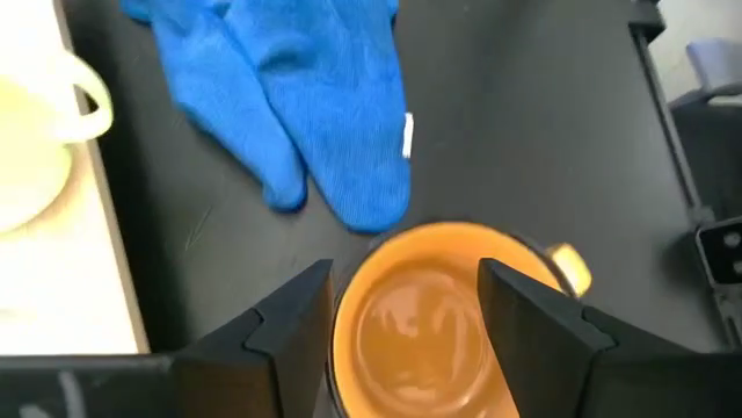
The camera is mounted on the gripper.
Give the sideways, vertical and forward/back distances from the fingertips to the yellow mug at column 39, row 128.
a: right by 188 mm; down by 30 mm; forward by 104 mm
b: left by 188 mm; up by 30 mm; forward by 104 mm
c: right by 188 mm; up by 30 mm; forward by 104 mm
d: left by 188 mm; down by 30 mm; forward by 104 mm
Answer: b
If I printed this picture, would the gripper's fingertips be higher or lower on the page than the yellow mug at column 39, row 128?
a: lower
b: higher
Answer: a
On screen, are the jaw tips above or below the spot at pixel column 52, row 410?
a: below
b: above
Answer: b
